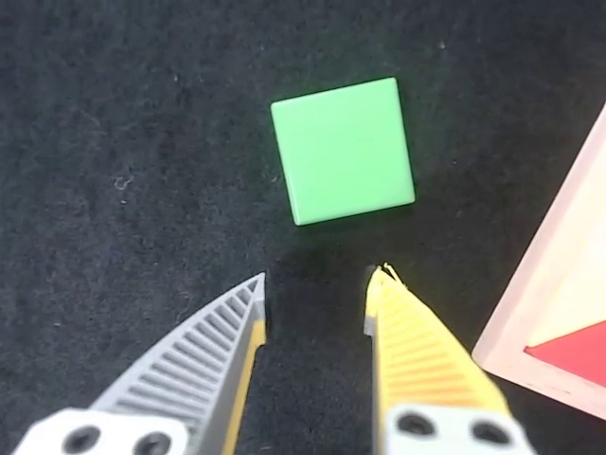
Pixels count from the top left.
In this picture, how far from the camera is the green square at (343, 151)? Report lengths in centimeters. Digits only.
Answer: 12.0
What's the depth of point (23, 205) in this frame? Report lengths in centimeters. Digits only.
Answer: 13.2
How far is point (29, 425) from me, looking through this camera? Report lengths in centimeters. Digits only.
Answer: 14.6
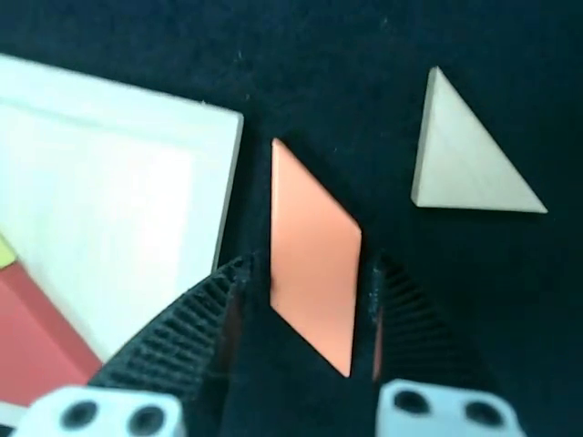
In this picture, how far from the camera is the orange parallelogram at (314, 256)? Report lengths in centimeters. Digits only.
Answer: 12.6
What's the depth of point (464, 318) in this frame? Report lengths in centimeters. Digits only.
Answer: 13.5
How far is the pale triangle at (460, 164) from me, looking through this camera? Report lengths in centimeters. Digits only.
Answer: 11.2
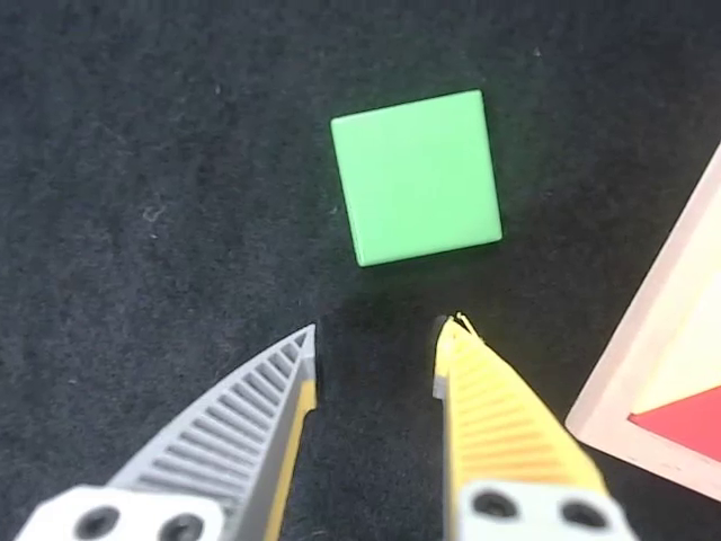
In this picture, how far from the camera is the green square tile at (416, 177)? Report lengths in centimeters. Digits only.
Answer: 11.9
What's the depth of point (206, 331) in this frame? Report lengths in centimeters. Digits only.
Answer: 13.7
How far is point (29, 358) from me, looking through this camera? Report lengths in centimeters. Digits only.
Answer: 13.8
